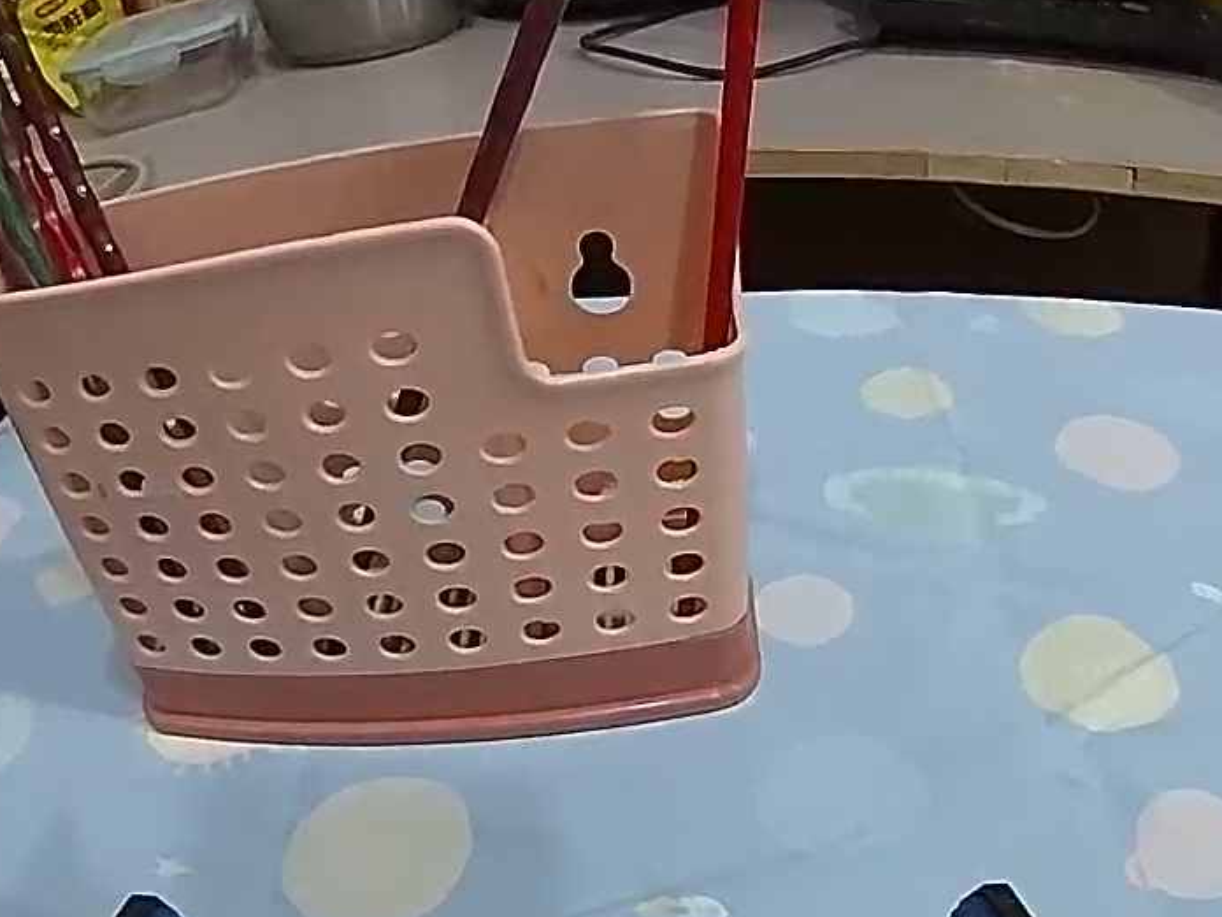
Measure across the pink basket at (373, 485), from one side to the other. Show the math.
True size ~ 15.8 cm
Edge pixels: (330, 157), (398, 740)
Size in pixels = sqrt((398 - 330)**2 + (740 - 157)**2) = 587 px
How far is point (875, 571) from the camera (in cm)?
32.5
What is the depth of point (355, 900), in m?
0.26
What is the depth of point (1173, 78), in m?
0.61
